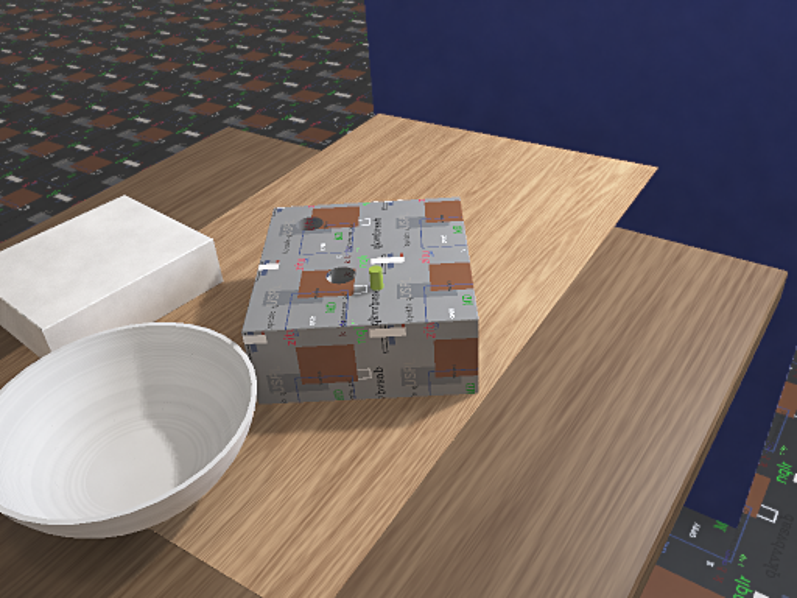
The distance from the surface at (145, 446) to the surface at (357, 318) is 153mm.
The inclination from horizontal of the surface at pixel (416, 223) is 0°.
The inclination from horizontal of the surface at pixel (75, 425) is 44°.
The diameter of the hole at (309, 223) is 20mm.
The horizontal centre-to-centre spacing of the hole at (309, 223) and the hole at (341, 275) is 76mm.
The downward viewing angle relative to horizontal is 36°.
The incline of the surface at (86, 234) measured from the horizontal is 0°.
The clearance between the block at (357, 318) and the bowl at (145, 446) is 4mm.
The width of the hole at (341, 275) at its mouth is 20mm.
